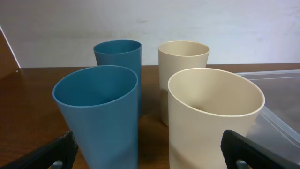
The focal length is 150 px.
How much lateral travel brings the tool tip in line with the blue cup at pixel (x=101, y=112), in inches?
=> left 1.7
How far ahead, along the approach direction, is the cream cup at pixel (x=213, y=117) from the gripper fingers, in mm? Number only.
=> 21
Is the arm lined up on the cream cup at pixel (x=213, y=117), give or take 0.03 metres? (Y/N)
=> N.
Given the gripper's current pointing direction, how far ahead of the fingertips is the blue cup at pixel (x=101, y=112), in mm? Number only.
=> 38
